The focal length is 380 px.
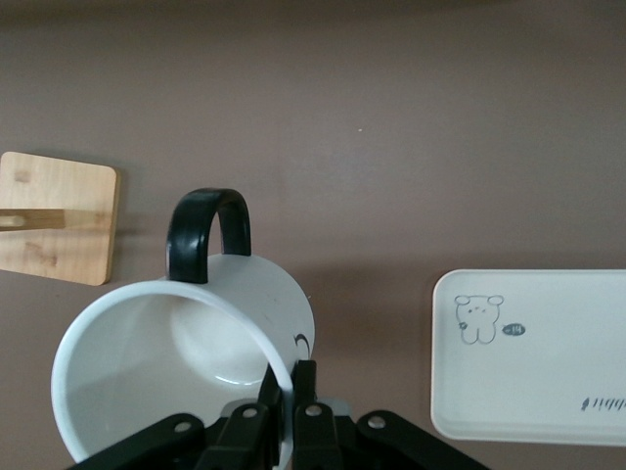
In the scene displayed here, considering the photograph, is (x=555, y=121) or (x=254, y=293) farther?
(x=555, y=121)

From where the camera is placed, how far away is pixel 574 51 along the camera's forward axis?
1.455 ft

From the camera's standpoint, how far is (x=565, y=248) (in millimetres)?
460

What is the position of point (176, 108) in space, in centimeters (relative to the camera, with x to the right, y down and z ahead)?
(-18.0, -16.8, 48.5)

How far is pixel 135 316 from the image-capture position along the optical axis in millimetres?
170

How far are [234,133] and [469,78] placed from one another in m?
0.30

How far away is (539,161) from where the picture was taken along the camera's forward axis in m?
0.46

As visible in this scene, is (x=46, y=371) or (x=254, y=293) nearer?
(x=254, y=293)

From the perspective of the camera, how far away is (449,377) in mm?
479

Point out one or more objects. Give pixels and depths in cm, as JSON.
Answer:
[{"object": "black loop handle", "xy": [205, 236], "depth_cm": 14.2}, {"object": "cup", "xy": [185, 362], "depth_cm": 20.8}]

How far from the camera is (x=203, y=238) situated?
0.463 feet

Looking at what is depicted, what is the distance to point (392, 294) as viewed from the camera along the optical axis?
48.1 cm

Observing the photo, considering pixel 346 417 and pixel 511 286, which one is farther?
pixel 511 286

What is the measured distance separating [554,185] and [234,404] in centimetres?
46.8

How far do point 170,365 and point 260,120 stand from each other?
1.158 ft

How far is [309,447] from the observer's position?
9.4 centimetres

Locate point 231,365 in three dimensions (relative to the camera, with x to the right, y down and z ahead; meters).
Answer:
(-0.049, 0.073, 0.218)

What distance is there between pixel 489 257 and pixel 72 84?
581 millimetres
